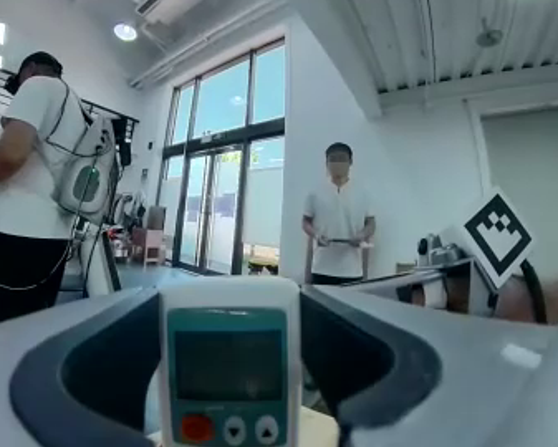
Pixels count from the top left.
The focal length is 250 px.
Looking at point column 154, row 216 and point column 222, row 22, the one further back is point column 154, row 216.
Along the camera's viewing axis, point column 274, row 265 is 3.42 m out.
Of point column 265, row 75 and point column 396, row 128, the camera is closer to point column 396, row 128.
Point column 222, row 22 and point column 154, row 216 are 4.21 m apart.
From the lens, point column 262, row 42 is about 3.81 m away.
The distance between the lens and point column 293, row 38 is 3.34 m.
